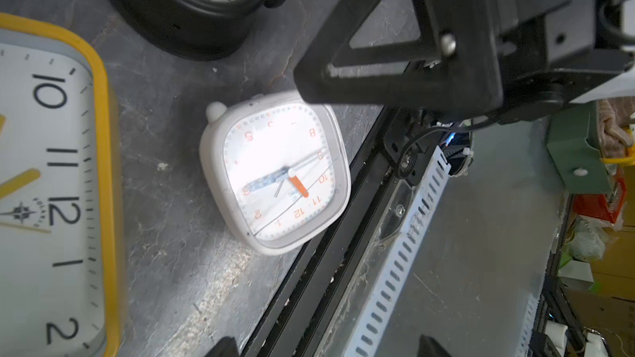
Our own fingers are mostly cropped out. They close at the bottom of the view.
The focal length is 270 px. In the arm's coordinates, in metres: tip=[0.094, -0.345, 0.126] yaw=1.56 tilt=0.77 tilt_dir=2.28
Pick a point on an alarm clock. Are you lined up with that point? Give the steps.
Alarm clock: at (35, 187)
Going straight down, the gripper lands at: (232, 272)
Gap right in the image ≈ -0.092 m
Gap up in the image ≈ 0.054 m
Image right, in the arm's axes = (cos(yaw), sin(yaw)) = (cos(1.56), sin(1.56)) = (0.011, 1.000)
Image up, in the arm's axes = (-sin(yaw), cos(yaw)) = (-1.000, 0.011)
Move = gap right * image right + gap up * image up = -0.092 * (0.011, 1.000) + 0.054 * (-1.000, 0.011) = (-0.055, -0.091) m
Target = tip + move = (0.094, -0.345) + (-0.055, -0.091) = (0.039, -0.436) m
Length of the move = sqrt((-0.055)^2 + (-0.091)^2) = 0.106 m
Lined up (within 0.02 m)? 0.106 >= 0.02, so no
